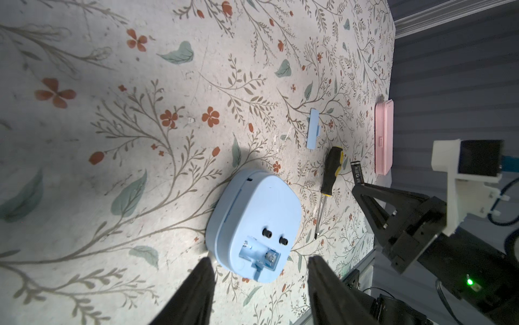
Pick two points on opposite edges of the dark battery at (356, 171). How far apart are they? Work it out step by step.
Physical span ≈ 3.2 cm
Endpoints: (354, 161), (359, 183)
Apparent span = sqrt((359 - 354)^2 + (183 - 161)^2) = 23 px
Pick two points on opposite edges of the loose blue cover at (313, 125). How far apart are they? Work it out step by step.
Physical span ≈ 5.8 cm
Endpoints: (311, 149), (315, 109)
Apparent span = sqrt((315 - 311)^2 + (149 - 109)^2) = 40 px
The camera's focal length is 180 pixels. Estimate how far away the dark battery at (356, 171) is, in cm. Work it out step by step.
Distance from the camera = focal length * physical span / apparent span = 180 * 3.2 / 23 = 25.0 cm
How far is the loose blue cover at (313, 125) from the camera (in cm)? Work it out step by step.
Distance from the camera = focal length * physical span / apparent span = 180 * 5.8 / 40 = 26.1 cm
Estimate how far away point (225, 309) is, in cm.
18.7
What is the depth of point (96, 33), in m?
0.10
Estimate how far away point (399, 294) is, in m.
0.59
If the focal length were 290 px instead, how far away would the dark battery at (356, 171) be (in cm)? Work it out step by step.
Distance from the camera = focal length * physical span / apparent span = 290 * 3.2 / 23 = 40.3 cm
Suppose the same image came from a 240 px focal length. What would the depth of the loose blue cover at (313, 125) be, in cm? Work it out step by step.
Distance from the camera = focal length * physical span / apparent span = 240 * 5.8 / 40 = 34.8 cm
